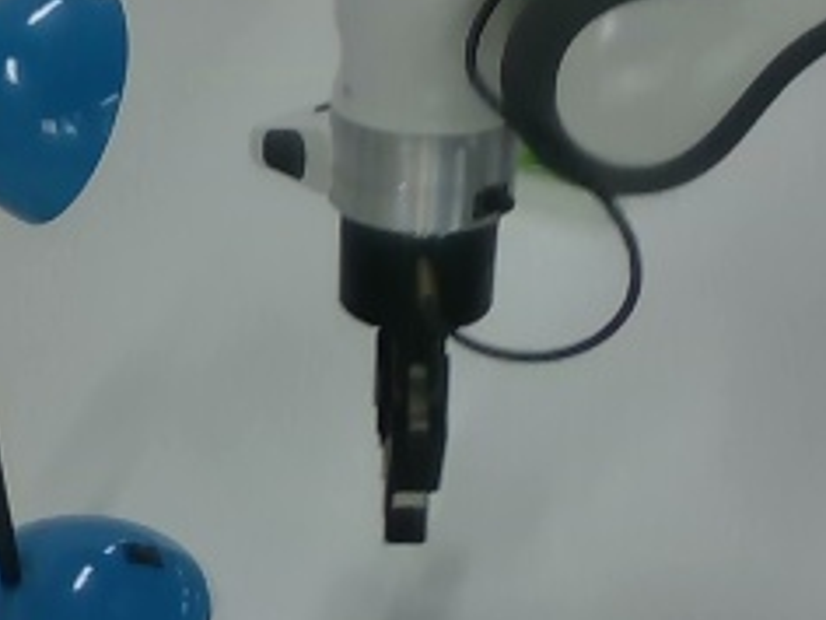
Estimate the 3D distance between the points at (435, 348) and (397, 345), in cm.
1.8
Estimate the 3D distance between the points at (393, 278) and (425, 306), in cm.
2.0
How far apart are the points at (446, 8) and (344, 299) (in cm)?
15.9
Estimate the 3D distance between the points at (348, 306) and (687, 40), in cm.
24.1
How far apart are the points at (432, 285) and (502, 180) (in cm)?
5.7
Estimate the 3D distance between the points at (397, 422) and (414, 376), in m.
0.027
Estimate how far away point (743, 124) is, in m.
0.838
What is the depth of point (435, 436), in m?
0.989
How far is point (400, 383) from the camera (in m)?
1.002
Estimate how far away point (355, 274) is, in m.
0.995
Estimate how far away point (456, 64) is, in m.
0.923
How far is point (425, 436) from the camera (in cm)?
99.0
